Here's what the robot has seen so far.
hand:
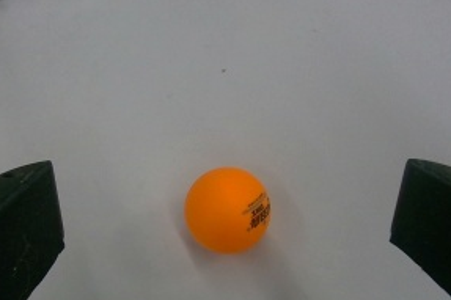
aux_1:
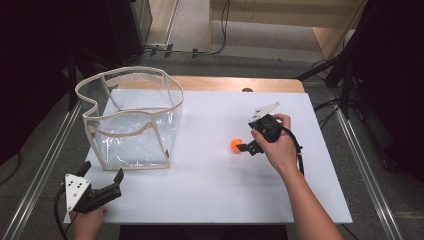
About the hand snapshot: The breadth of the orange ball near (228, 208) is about 38 mm.
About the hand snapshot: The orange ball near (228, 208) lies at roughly 143 mm from the camera.
